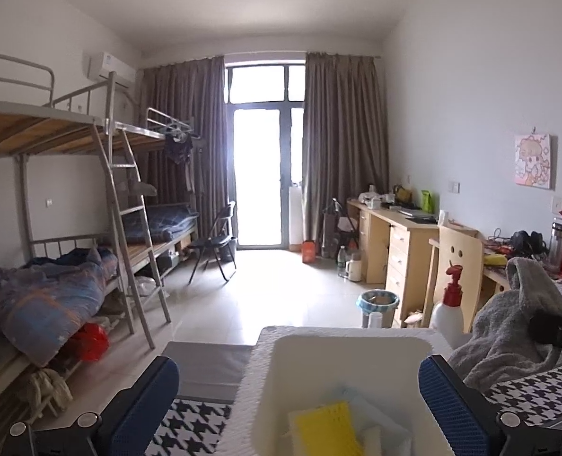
The 3D distance between point (298, 150) and the yellow sponge at (329, 433) comes to 3.86 m.
The yellow sponge at (329, 433) sits 0.20 m from the camera.
The nearer to the camera, of point (300, 47) and point (483, 88), is point (483, 88).
